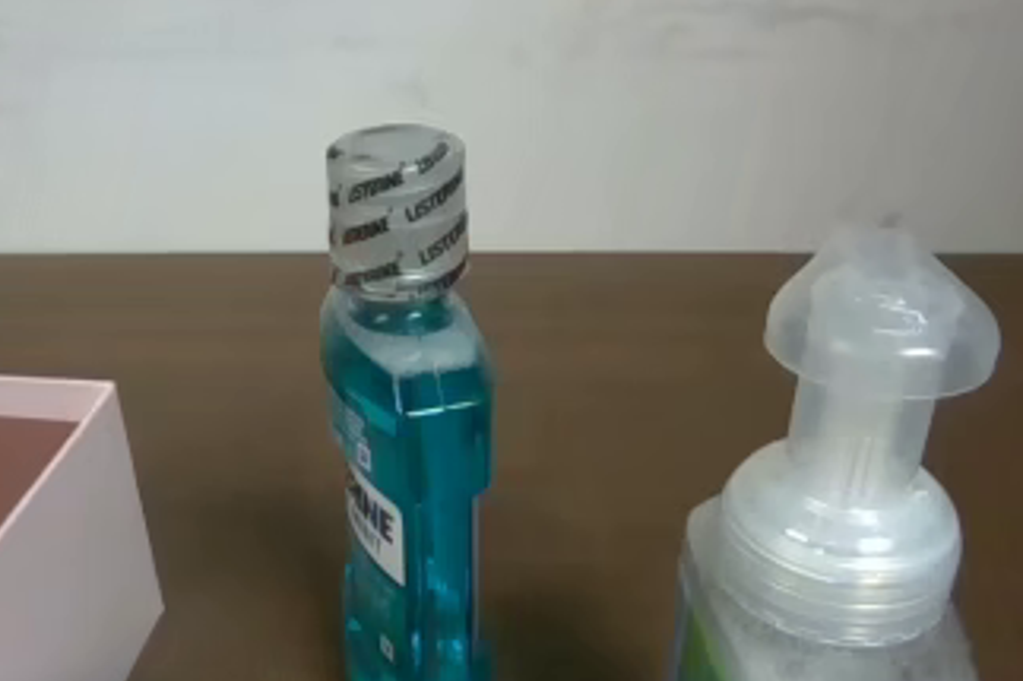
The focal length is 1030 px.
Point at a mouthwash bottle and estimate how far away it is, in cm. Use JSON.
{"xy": [403, 346], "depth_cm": 23.0}
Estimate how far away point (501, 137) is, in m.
0.59
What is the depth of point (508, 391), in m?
0.48
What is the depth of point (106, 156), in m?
0.63
